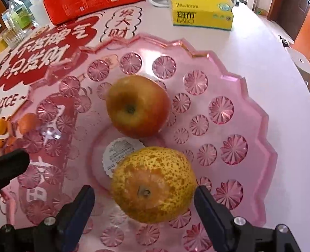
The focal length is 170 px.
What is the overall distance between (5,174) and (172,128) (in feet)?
0.546

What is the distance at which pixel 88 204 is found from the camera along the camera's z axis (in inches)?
3.60

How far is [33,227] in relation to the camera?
0.183ft

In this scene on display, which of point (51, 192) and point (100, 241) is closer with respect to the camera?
point (100, 241)

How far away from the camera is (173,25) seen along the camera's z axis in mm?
308

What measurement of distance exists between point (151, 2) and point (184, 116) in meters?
0.371

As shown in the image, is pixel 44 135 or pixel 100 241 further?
pixel 44 135

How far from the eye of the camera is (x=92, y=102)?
19.9 centimetres

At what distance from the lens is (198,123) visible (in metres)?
0.173

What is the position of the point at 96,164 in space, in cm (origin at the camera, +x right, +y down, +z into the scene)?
(-6.9, 4.4, 18.1)

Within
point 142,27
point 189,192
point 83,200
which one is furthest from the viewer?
point 142,27

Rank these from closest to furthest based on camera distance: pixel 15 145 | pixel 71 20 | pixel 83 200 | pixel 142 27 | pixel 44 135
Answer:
pixel 83 200
pixel 15 145
pixel 44 135
pixel 142 27
pixel 71 20

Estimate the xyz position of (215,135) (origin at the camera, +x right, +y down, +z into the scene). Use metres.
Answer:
(0.061, 0.009, 0.157)

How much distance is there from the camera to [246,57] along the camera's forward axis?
259 millimetres

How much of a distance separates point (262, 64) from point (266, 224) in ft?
0.886

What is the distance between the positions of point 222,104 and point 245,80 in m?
0.035

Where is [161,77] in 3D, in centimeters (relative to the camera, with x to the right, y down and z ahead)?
(0.8, -5.8, 19.3)

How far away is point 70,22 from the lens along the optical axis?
0.382 meters

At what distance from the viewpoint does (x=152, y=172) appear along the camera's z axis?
0.369 ft

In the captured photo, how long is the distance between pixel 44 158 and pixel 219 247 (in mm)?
190

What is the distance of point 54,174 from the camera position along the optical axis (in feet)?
0.516

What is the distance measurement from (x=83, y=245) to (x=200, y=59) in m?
0.222

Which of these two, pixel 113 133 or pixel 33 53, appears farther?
pixel 33 53
